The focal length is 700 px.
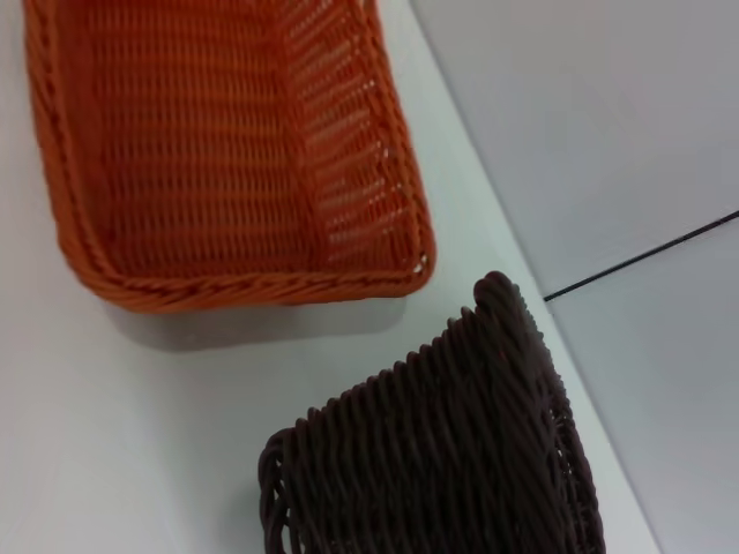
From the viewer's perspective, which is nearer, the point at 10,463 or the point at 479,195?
the point at 10,463

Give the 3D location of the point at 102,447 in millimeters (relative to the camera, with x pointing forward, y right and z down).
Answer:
(364, -142, 87)

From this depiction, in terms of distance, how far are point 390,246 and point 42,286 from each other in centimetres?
19.1

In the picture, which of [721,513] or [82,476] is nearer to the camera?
[82,476]

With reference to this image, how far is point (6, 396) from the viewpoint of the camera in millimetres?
350

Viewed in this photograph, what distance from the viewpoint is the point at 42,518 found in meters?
0.340

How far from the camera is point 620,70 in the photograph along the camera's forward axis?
48.1 cm

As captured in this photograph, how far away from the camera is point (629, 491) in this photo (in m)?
0.545

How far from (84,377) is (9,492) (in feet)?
0.210

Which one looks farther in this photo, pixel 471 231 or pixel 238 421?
pixel 471 231

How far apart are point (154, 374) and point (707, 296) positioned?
35.2 cm

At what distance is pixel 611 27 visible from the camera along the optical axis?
1.571 ft

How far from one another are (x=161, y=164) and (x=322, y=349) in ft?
0.492

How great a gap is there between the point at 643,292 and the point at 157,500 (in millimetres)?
349

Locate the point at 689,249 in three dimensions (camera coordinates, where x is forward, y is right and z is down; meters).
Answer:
(0.468, 0.207, -0.019)

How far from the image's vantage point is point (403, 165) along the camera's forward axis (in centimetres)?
41.8

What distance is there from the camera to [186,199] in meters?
0.422

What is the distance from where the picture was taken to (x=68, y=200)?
0.312 m

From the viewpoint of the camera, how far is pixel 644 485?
54.0cm

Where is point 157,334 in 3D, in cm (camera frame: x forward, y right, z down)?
(39.7, -12.4, 3.1)
